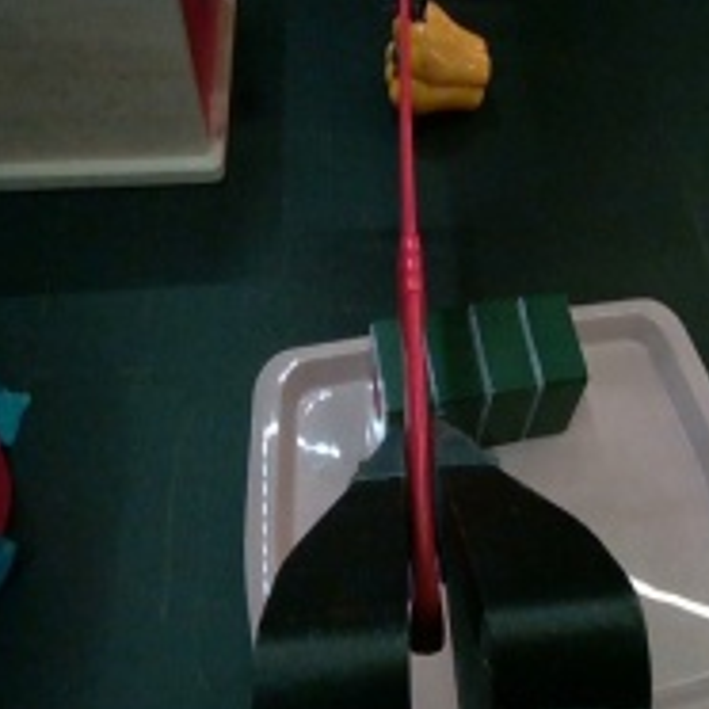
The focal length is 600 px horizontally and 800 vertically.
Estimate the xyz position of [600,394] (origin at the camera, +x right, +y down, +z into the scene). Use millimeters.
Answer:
(121, 15, 285)

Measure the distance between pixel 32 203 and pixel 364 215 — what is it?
181 mm

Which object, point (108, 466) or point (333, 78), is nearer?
point (108, 466)

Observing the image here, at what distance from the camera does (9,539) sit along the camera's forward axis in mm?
263

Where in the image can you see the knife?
(409,287)

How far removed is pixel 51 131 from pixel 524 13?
0.30 meters

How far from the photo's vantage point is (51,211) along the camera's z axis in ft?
1.11

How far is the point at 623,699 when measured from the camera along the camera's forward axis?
0.07 meters

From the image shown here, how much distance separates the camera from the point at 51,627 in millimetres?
248

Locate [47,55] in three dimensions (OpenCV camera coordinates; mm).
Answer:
(-147, -108, 300)

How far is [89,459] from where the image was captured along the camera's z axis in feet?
0.91

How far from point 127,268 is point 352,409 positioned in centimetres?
13.3

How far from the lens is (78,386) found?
0.29 metres

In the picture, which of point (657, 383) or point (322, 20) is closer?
point (657, 383)

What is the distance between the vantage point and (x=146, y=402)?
28.8cm

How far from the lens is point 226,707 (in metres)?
0.23

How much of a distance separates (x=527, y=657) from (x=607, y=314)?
0.25 m

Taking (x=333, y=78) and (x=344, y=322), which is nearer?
(x=344, y=322)
